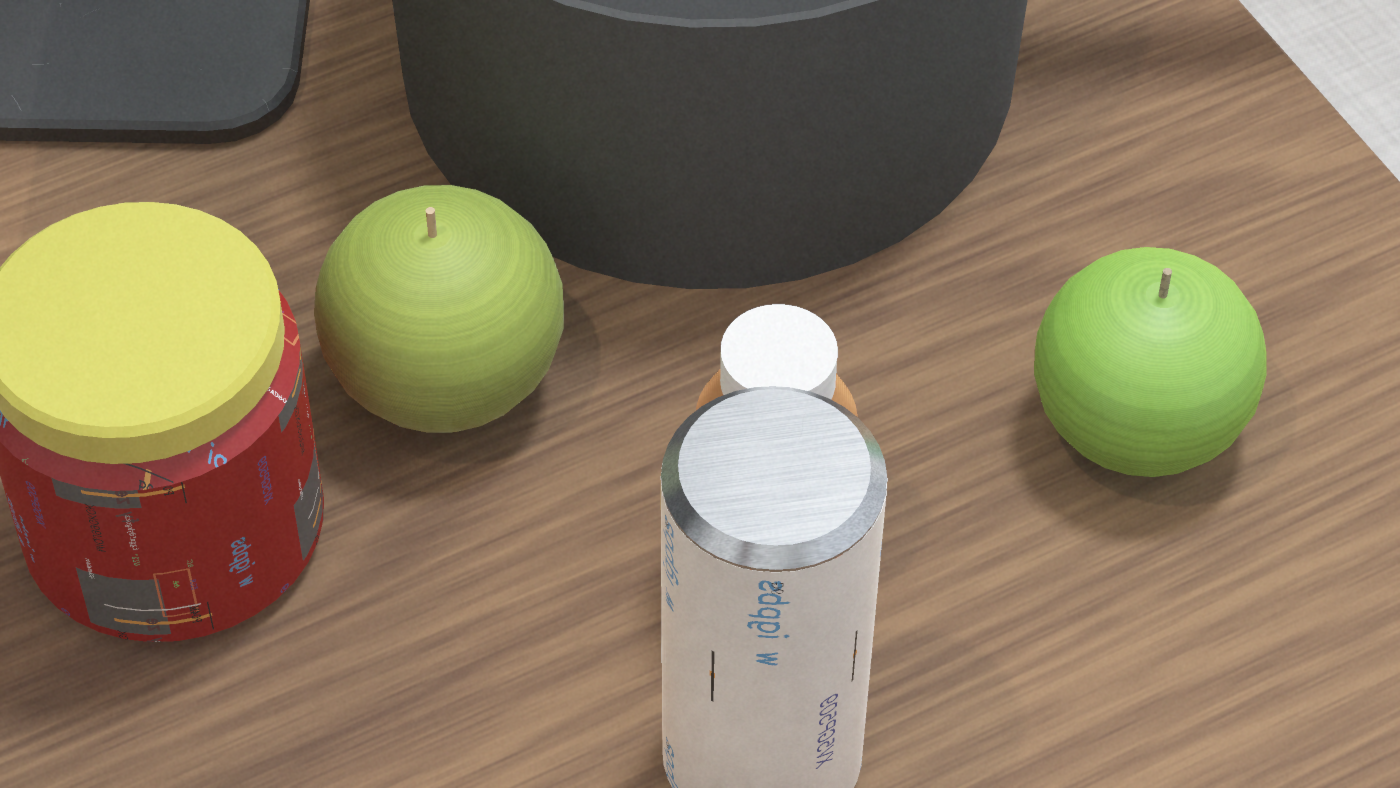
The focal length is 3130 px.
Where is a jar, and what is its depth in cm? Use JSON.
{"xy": [154, 422], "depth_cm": 78.4}
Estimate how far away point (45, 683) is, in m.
0.851
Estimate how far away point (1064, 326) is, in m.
0.866
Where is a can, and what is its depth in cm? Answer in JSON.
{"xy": [768, 591], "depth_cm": 72.5}
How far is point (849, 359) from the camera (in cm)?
92.0
